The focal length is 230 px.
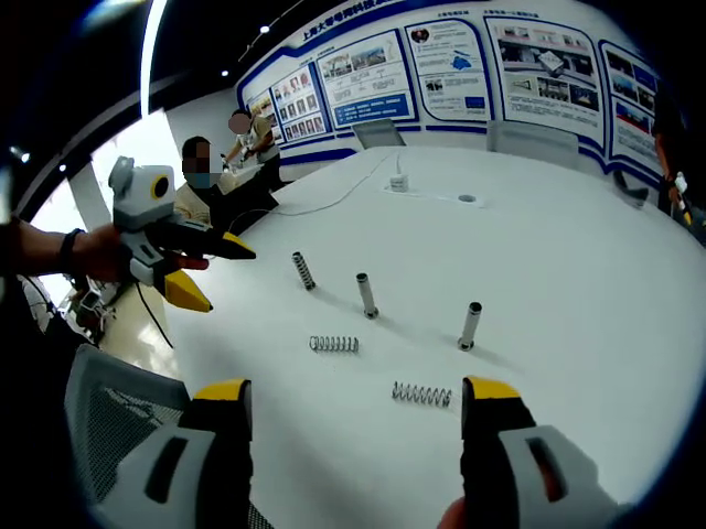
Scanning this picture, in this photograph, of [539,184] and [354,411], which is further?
[539,184]

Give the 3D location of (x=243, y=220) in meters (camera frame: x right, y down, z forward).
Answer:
(-0.322, -0.147, 0.588)

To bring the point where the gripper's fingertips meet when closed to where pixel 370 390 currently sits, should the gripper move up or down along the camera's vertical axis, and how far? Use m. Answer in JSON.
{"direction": "down", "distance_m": 0.046}

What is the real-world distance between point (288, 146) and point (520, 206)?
3748mm

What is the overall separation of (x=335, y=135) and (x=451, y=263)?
2946 mm

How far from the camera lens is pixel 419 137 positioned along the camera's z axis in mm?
2001

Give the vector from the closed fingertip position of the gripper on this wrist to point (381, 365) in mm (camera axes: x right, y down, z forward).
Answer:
(19, 28, 88)

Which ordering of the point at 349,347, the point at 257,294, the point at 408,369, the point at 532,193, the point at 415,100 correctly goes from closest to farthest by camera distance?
1. the point at 408,369
2. the point at 349,347
3. the point at 257,294
4. the point at 532,193
5. the point at 415,100

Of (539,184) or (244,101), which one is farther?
(244,101)

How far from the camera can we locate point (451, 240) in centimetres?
34.4

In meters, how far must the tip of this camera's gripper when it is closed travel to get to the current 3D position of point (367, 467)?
0.095

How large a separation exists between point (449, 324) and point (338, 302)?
0.139 meters

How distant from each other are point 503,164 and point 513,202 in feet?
1.151

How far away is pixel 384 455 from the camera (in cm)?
14.3

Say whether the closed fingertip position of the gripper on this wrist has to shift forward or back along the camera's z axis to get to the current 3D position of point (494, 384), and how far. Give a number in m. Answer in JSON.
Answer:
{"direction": "back", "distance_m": 0.039}

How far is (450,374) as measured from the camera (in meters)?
0.188

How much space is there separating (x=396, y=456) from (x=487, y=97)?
225.7 centimetres

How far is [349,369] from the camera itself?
216mm

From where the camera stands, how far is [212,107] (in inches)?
115.17

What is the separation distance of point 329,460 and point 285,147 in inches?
159.61

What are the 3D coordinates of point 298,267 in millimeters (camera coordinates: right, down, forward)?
(-79, -8, 303)

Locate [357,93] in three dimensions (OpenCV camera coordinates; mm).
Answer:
(5, -2008, 2020)

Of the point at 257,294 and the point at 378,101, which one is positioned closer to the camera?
the point at 257,294

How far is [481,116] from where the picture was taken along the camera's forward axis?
145.7cm

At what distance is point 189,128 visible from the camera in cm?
277.1

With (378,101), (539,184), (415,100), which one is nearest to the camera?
(539,184)

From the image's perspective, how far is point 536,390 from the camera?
14.4 centimetres
